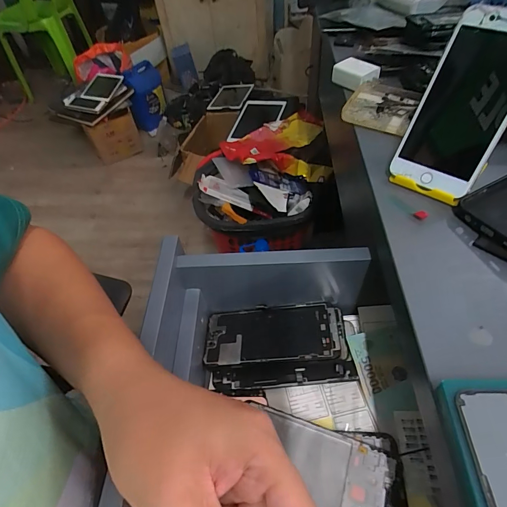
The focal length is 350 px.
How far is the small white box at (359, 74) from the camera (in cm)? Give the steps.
Endpoints: (334, 64), (377, 79)
Real span: about 6.1 cm
Span in pixels = sqrt((377 - 334)^2 + (79 - 64)^2) = 46 px
Depth = focal length * real span / span in pixels = 350 * 6.1 / 46 = 46.4 cm
